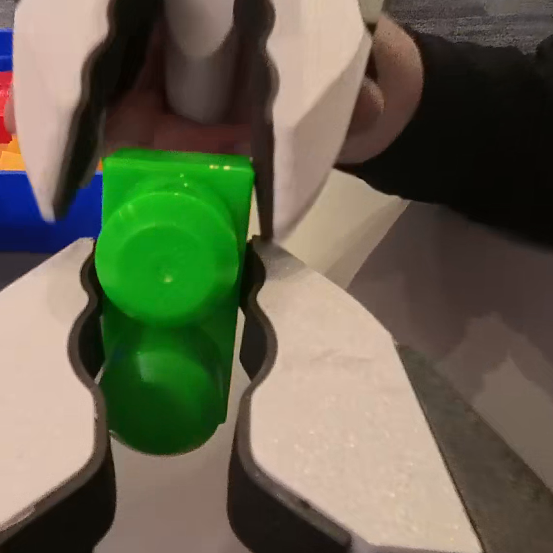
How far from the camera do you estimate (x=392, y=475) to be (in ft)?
0.242

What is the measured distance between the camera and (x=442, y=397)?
0.289 feet

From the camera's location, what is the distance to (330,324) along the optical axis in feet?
0.331

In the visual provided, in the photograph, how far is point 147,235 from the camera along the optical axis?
0.091 m

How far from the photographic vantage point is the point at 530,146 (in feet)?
1.373

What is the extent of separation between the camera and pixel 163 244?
0.303 feet

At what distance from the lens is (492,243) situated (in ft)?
1.574

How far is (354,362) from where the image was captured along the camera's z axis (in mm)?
93

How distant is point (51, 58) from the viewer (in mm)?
111
